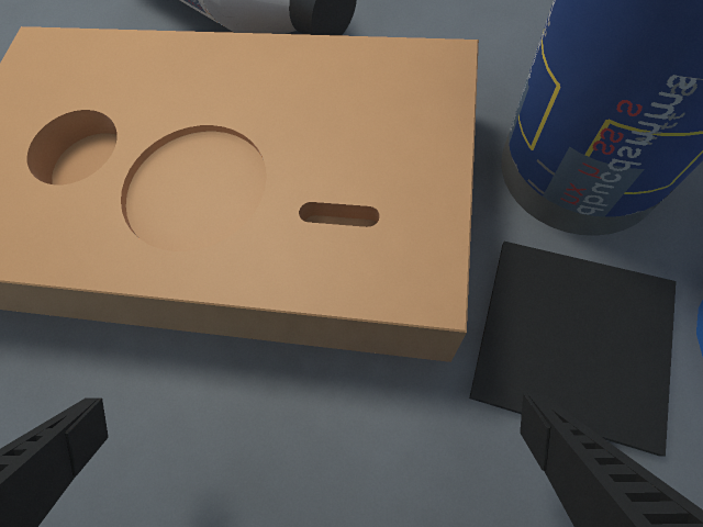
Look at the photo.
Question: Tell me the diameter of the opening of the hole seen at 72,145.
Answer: 3.3 centimetres

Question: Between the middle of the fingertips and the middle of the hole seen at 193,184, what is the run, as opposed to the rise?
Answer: 8.8 centimetres

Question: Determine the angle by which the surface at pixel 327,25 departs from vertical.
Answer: 0 deg

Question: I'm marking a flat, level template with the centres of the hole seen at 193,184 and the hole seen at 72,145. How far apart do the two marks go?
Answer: 5.2 centimetres

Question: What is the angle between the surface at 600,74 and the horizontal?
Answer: 90 deg

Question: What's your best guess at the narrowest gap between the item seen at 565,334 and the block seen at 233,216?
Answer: 0.9 centimetres

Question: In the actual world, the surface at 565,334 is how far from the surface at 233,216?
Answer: 12.2 centimetres

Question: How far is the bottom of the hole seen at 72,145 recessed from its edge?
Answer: 1.4 centimetres

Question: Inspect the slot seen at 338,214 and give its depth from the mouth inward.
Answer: 0.9 centimetres

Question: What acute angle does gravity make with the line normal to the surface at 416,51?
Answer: 0 deg

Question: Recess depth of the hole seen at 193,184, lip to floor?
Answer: 0.3 centimetres

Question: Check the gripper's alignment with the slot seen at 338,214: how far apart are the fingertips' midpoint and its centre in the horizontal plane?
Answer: 6.2 centimetres

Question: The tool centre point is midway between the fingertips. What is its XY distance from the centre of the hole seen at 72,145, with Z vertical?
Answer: 13.3 centimetres

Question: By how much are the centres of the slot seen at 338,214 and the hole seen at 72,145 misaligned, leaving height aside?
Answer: 10.3 centimetres

